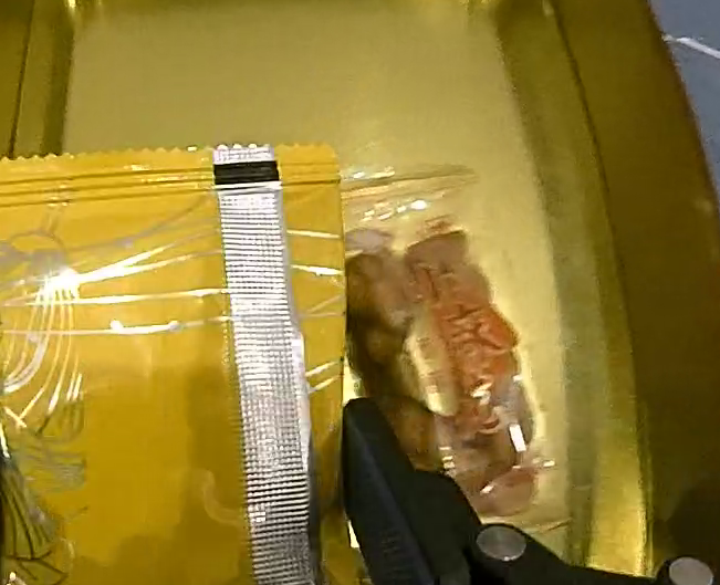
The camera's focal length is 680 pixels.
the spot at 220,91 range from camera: 0.19 meters
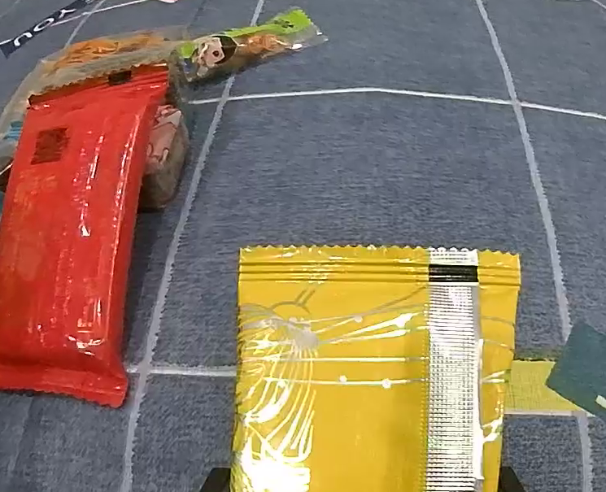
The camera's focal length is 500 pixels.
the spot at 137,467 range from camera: 0.12 meters
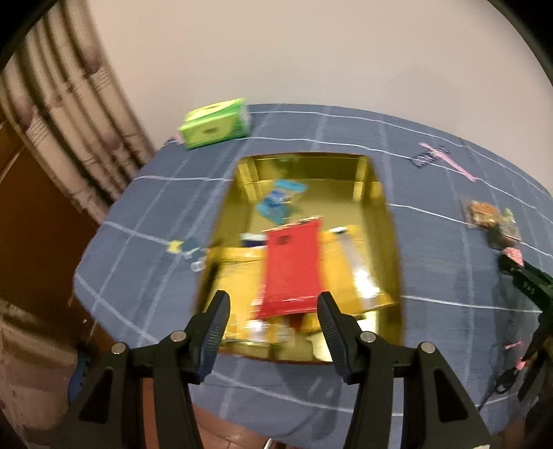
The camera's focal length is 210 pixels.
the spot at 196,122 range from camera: 0.36 meters
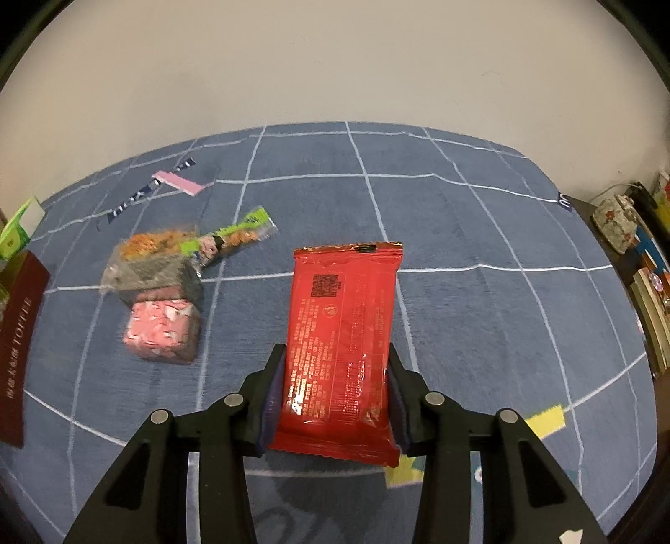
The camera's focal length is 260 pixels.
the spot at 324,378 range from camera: 0.10 meters
